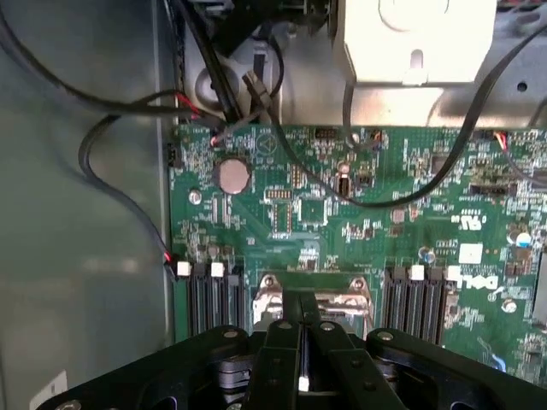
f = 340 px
the coin battery seen at <232, 174> depth estimate:
8 inches.
d(the coin battery seen at <232, 174>, the surface at <224, 288>):
3 inches.
the surface at <498, 95> depth value:
8 inches.
distance from camera to the surface at <175, 209>:
8 inches.
farther item, the surface at <479, 325> vs the surface at <57, 293>:
The surface at <479, 325>.
distance camera to the surface at <524, 66>:
8 inches.
